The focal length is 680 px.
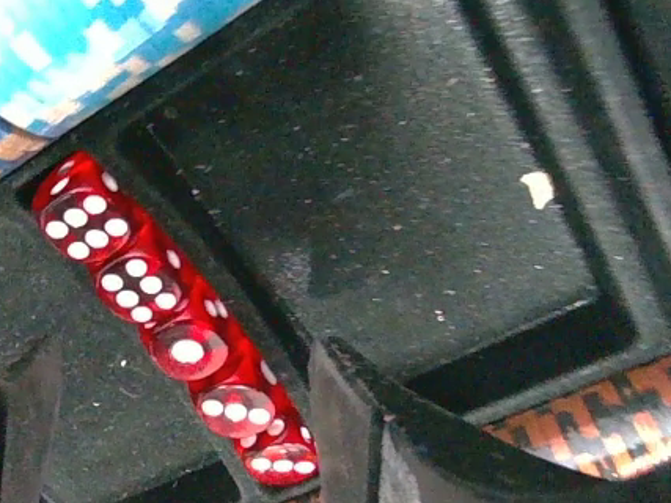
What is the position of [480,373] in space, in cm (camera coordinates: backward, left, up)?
(-16.7, -3.3, -2.9)

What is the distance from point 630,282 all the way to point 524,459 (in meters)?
0.07

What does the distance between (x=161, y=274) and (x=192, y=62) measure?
0.143 feet

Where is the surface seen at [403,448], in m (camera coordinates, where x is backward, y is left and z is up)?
(-0.084, -0.008, -0.024)

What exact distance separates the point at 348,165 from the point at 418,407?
0.06 metres

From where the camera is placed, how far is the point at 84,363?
17.1 cm

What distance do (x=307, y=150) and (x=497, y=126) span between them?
39 mm

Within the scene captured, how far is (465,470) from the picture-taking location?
7.6 cm

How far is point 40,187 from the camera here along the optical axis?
0.422ft

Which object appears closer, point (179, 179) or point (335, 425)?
point (335, 425)

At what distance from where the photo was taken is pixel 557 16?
0.11m

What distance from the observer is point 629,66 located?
0.359ft

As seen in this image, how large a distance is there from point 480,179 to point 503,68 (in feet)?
0.08

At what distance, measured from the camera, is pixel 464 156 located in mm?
150

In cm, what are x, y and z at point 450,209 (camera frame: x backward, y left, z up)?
(-15.5, -2.4, 0.9)

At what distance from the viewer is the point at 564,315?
16.8 cm

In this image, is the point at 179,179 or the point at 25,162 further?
the point at 179,179

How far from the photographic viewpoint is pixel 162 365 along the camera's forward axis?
0.15 m

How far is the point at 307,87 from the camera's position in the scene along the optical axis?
0.461 ft

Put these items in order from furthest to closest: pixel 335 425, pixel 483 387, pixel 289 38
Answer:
pixel 483 387 → pixel 289 38 → pixel 335 425

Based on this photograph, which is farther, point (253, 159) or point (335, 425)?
point (253, 159)

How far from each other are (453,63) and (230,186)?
5.2cm

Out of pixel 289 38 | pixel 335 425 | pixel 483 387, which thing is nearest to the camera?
pixel 335 425
